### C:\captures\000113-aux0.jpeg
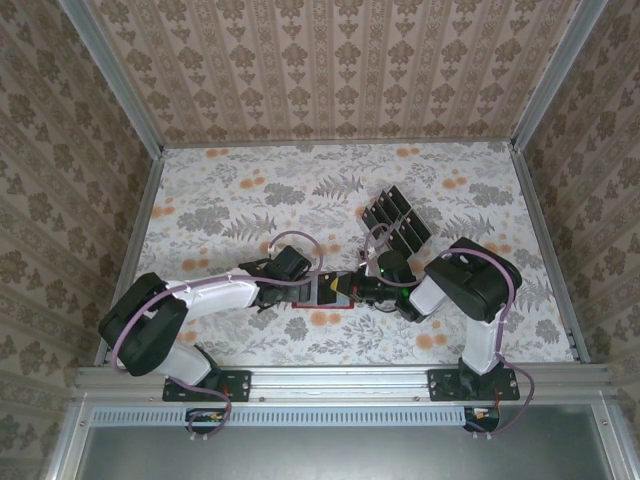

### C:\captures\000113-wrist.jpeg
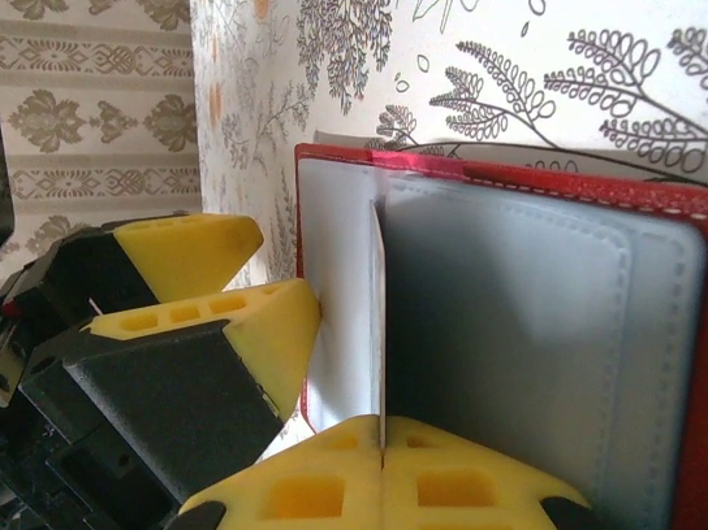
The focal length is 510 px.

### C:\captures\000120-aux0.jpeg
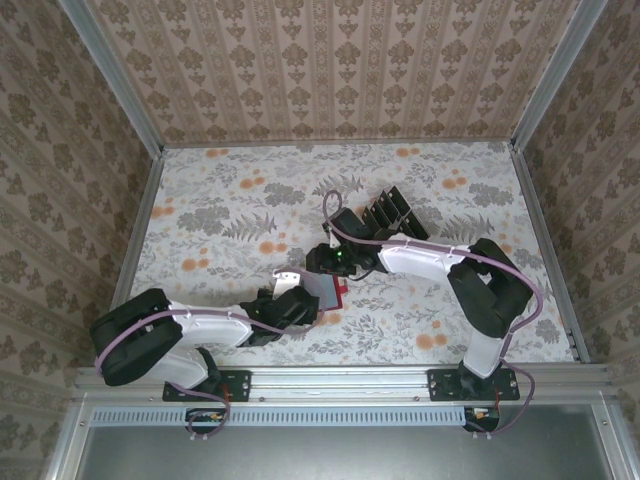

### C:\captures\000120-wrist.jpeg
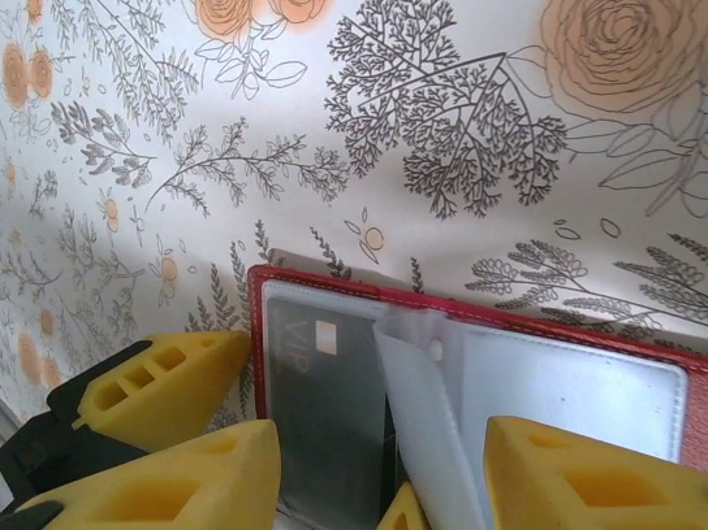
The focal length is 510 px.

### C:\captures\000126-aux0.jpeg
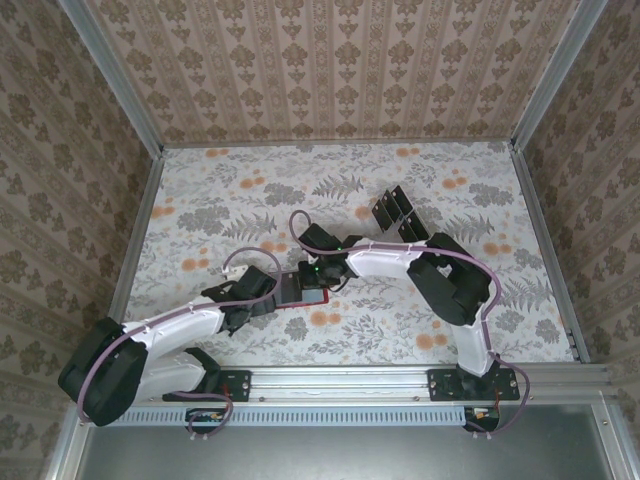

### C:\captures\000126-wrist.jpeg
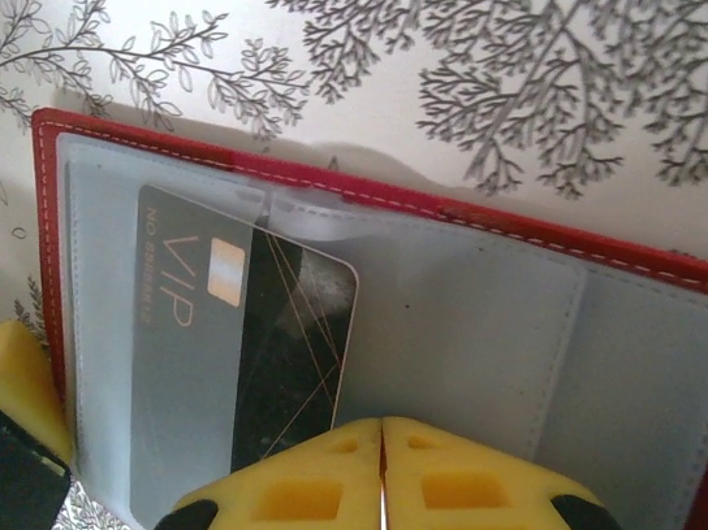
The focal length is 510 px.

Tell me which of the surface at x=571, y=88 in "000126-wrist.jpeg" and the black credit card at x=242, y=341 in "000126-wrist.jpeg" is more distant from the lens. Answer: The black credit card at x=242, y=341 in "000126-wrist.jpeg".
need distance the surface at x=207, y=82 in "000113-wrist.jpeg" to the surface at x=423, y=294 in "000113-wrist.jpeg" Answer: Approximately 40.8 cm.
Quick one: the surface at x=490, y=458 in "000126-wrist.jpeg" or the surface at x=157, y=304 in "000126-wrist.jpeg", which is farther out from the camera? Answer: The surface at x=157, y=304 in "000126-wrist.jpeg".
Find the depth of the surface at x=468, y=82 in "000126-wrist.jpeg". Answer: Approximately 7.8 cm.
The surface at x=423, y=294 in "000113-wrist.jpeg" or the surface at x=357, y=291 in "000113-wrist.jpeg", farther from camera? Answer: The surface at x=357, y=291 in "000113-wrist.jpeg".
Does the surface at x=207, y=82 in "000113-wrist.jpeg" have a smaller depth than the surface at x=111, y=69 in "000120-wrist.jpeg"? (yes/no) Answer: No.
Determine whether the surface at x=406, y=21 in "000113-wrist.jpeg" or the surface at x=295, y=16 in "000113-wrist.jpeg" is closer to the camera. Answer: The surface at x=406, y=21 in "000113-wrist.jpeg".
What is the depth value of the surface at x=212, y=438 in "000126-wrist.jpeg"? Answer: Approximately 11.8 cm.
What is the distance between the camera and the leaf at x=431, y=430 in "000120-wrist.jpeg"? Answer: Approximately 14.8 cm.
